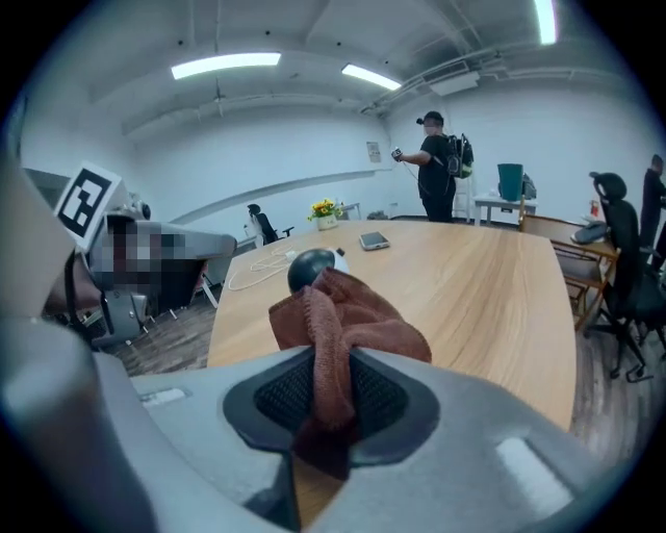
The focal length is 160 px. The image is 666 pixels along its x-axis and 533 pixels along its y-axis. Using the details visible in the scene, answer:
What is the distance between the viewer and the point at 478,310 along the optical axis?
0.157m

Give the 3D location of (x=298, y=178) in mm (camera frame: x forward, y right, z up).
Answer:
(2766, -708, 1732)

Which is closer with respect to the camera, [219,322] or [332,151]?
[219,322]

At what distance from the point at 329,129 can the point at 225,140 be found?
2105 mm

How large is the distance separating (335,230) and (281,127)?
304.4 cm

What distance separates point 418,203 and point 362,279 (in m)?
4.379

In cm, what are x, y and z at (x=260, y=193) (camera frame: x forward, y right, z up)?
(253.9, -134.2, 135.5)

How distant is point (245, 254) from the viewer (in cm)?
86.3

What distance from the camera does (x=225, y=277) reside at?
2609 millimetres

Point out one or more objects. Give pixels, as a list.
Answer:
- cloth (336, 343)

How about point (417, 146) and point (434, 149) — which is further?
point (417, 146)

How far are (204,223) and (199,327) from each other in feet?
5.688

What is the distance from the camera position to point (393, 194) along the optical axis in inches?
163.19

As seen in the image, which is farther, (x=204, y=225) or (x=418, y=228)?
(x=204, y=225)

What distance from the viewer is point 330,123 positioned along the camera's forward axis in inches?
106.65

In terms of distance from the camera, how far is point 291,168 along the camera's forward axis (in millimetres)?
2652

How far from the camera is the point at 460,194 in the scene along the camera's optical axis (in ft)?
8.718

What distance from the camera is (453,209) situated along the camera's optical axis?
9.584ft
